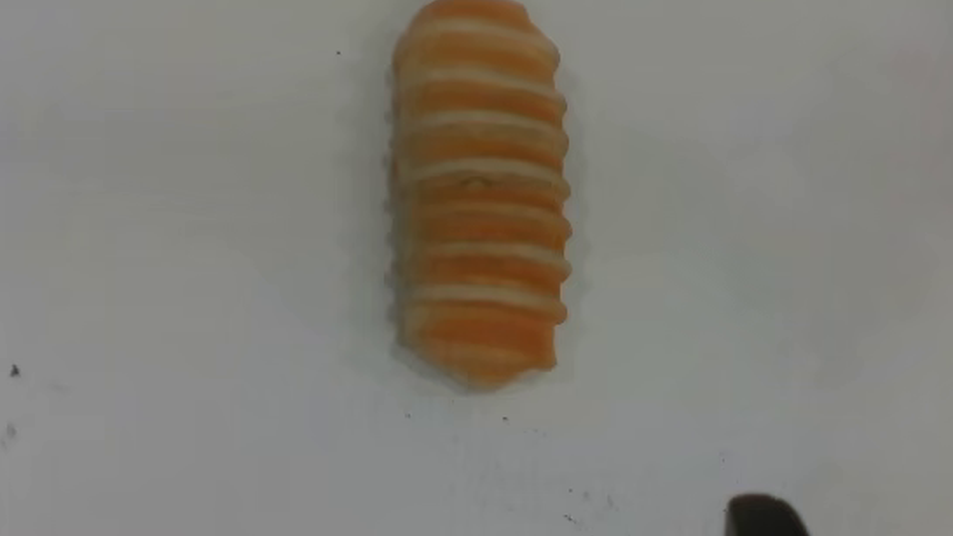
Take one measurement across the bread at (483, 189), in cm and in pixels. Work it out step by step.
Actual span ≈ 6.2 cm
Edge pixels: (393, 193), (566, 186)
Span in the image = √((566 − 393)² + (193 − 186)²) = 173 px
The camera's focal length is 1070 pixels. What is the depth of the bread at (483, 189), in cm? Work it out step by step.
Depth = focal length × actual span / span in the image = 1070 × 6.2 / 173 = 38.3 cm
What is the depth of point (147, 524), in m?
0.355
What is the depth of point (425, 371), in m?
0.388
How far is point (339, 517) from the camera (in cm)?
36.8
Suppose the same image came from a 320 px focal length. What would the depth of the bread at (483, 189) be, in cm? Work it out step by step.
Depth = focal length × actual span / span in the image = 320 × 6.2 / 173 = 11.5 cm
